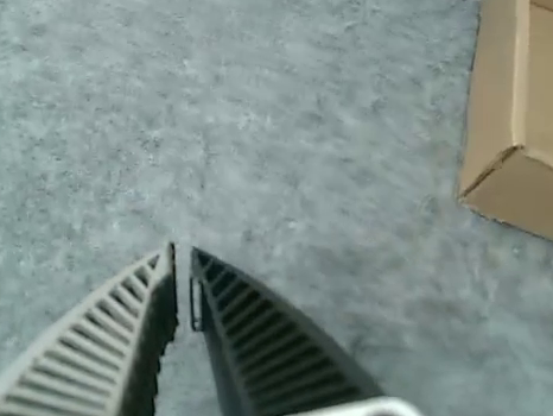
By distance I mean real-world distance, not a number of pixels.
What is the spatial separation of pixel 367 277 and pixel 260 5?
141mm

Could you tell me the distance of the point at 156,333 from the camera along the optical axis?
10.4cm

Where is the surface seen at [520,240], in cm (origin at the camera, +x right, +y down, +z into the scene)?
(9.3, 1.2, 21.5)

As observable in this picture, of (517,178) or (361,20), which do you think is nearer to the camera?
(517,178)

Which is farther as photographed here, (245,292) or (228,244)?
(228,244)

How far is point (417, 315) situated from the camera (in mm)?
190

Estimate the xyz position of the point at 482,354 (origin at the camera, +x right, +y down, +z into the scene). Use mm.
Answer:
(69, 49, 187)

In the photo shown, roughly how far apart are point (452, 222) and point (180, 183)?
105 mm

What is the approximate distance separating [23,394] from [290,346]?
0.043 meters

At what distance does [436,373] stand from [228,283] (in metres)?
0.092

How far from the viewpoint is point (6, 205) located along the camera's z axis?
6.96 inches

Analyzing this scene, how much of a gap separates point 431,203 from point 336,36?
0.093 m

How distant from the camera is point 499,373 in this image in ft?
0.609

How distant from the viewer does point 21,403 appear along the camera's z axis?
78 mm

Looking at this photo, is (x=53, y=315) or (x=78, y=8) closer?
(x=53, y=315)

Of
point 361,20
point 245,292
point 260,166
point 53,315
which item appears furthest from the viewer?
point 361,20

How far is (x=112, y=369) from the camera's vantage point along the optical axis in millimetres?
85

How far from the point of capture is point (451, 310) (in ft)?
0.634

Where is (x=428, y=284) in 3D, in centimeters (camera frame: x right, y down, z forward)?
(5.4, 2.7, 19.6)

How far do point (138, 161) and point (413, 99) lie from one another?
0.410 ft

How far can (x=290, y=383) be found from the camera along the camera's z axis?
0.088m

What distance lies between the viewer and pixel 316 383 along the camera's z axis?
8.7 centimetres

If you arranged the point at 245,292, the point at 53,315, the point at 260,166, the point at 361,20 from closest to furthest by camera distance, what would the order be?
1. the point at 245,292
2. the point at 53,315
3. the point at 260,166
4. the point at 361,20
